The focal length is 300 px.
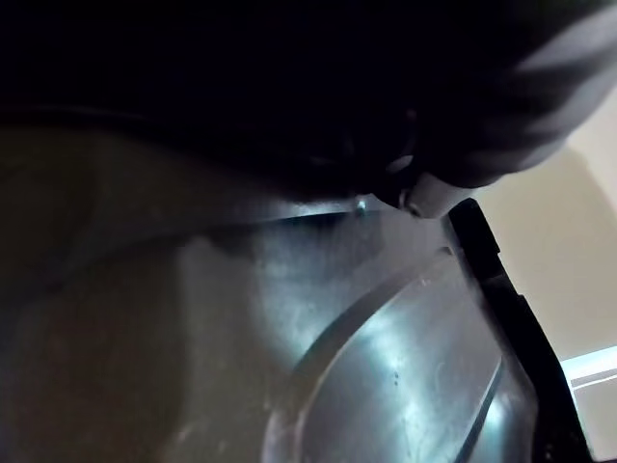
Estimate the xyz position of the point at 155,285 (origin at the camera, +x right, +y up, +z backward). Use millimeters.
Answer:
(-33, -8, -63)

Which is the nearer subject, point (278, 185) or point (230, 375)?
point (230, 375)

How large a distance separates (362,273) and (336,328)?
2.3 centimetres

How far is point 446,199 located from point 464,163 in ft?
0.053

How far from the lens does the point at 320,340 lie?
3.51 inches

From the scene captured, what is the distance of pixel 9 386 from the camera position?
0.150 ft

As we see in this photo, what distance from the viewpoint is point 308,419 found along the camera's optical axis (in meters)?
0.074

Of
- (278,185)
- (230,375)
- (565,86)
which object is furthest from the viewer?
(278,185)

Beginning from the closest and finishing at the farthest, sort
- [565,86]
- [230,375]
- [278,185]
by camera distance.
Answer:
[565,86] → [230,375] → [278,185]

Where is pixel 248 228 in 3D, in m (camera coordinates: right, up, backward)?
(-0.018, 0.005, -0.082)

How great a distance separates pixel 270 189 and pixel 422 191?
4.3cm

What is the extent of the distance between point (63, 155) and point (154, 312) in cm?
3.6

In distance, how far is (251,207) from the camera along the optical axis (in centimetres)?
8.3

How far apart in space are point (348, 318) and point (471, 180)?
2.12 inches

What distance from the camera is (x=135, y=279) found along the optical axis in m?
0.062

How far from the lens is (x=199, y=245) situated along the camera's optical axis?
7.2 cm

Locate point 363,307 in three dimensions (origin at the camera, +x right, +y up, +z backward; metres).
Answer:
(0.017, -0.021, -0.104)

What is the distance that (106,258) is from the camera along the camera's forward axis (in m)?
0.060

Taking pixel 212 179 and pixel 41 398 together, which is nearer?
pixel 41 398

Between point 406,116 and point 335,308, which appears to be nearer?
point 406,116

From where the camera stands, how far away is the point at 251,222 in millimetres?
83

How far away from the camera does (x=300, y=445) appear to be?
0.231ft
